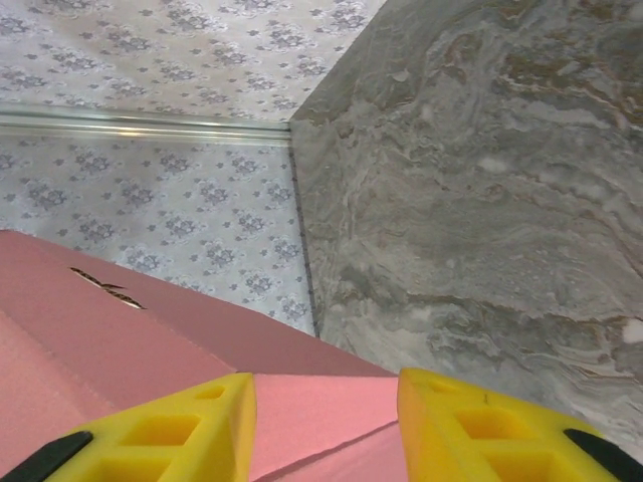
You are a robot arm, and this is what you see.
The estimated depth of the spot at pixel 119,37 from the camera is 19.2 in.
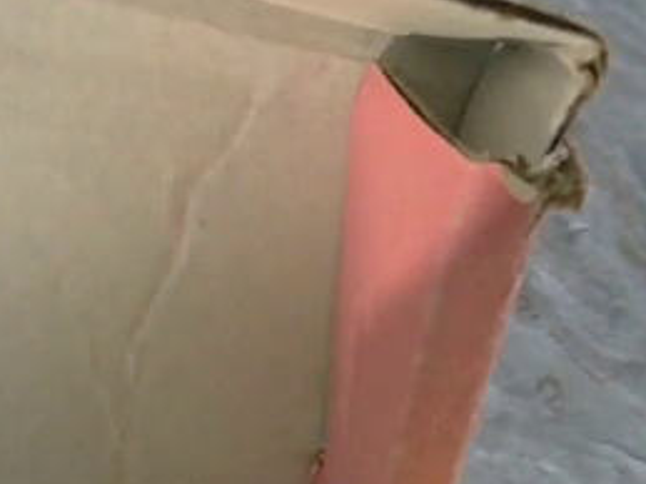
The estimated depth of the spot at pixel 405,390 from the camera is 3.0 in.
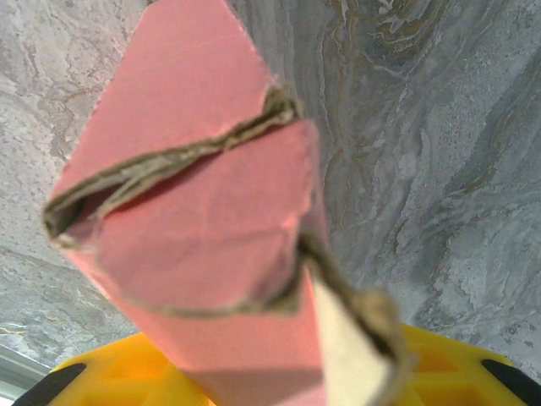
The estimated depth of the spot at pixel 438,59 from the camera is 7.6 in.
